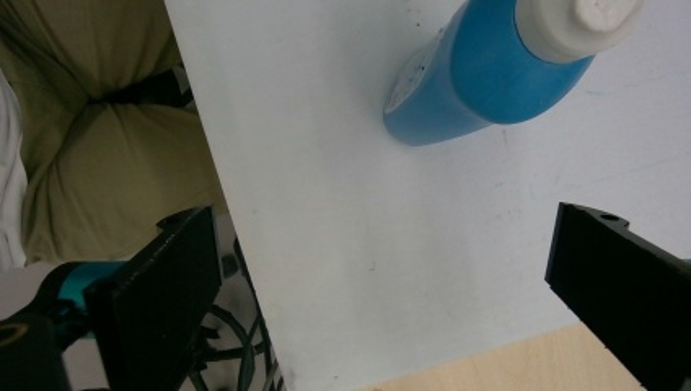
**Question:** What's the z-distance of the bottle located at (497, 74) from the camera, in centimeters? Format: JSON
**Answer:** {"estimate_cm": 12.1}

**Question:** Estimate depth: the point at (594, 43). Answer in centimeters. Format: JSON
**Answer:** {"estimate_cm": 9.5}

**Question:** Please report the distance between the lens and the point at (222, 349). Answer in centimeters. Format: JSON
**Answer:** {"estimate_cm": 99.7}

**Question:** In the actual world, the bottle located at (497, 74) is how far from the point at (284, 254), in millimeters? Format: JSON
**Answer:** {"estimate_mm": 221}

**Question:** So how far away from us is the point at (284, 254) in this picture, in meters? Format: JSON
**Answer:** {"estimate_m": 0.294}

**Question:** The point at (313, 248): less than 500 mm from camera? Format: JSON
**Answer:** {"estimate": true}

